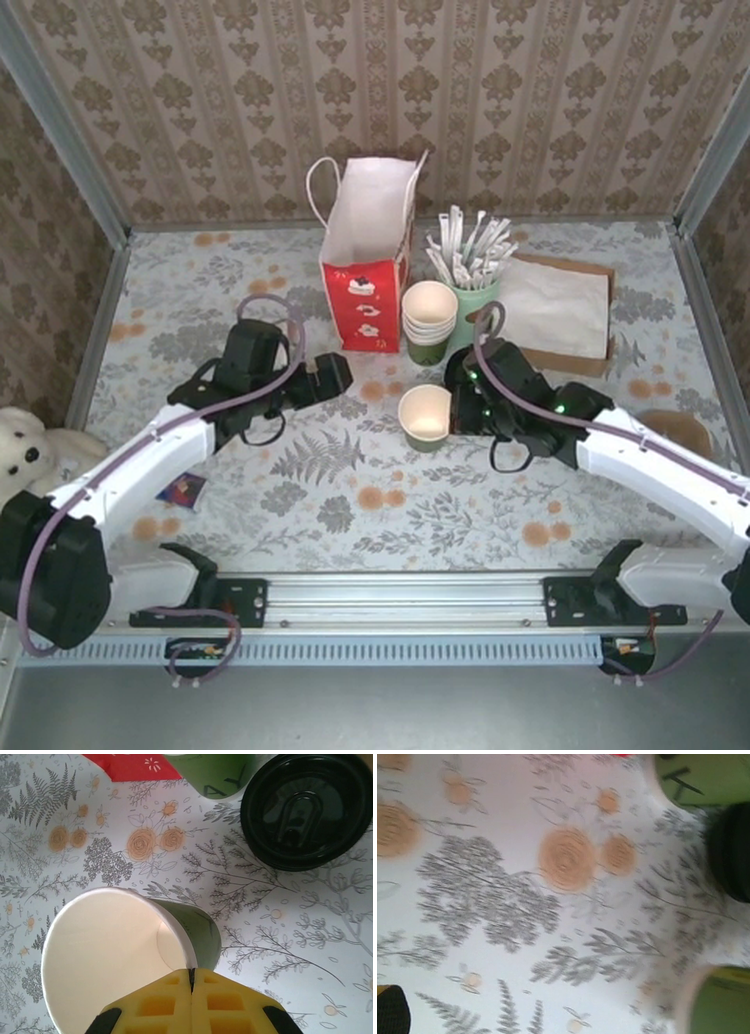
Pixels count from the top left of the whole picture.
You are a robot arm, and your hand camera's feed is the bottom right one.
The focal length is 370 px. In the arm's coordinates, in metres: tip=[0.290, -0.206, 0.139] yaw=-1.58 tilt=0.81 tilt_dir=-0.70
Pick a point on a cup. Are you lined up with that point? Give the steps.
Cup: pixel (740, 1031)
Spot straight below the gripper: (456, 959)
Error right in the picture ≈ 0.129 m
Error up in the picture ≈ -0.041 m
Picture right, in the arm's axes = (cos(yaw), sin(yaw)) = (cos(-1.58), sin(-1.58)) = (-0.009, -1.000)
Picture up, in the arm's axes = (-sin(yaw), cos(yaw)) = (1.000, -0.009)
Move = error right × picture right + error up × picture up = 0.129 × (-0.009, -1.000) + (-0.041) × (1.000, -0.009) = (-0.042, -0.129) m
Goal = tip + move = (0.290, -0.206) + (-0.042, -0.129) = (0.248, -0.335) m
Distance to move = √((-0.042)² + (-0.129)²) = 0.136 m
Lined up (within 0.02 m)? 0.136 ≥ 0.02, so no
